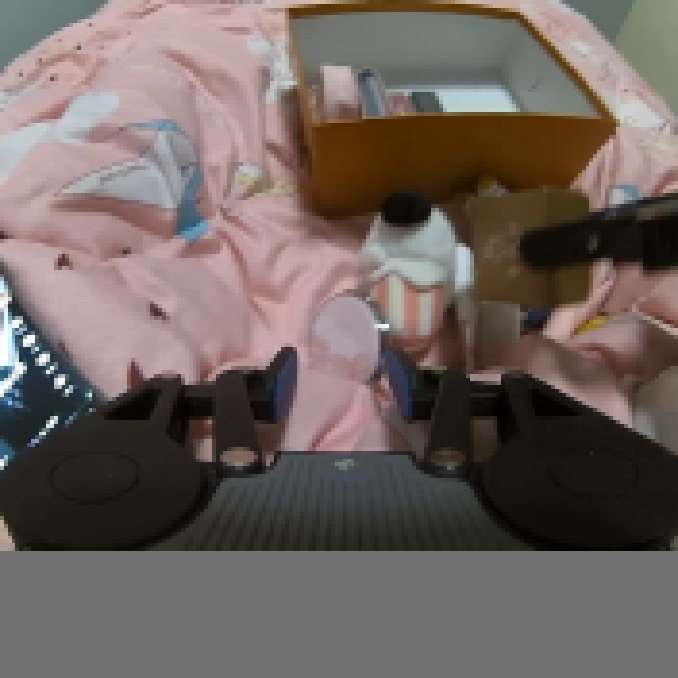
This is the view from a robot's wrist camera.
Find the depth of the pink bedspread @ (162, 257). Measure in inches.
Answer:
8.1 in
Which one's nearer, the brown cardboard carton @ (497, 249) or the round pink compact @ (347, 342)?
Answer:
the brown cardboard carton
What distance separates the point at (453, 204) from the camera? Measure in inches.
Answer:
12.7 in
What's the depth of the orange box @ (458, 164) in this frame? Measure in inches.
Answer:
11.1 in
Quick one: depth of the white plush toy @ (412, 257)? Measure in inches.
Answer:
9.1 in
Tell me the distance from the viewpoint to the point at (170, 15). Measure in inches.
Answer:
16.9 in
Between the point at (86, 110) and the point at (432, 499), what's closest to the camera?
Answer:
the point at (432, 499)
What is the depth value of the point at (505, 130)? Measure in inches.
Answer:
9.8 in
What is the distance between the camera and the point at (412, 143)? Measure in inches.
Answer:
9.9 in
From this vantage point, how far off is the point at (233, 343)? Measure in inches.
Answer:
8.5 in
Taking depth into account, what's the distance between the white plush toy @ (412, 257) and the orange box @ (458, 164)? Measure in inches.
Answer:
4.3 in
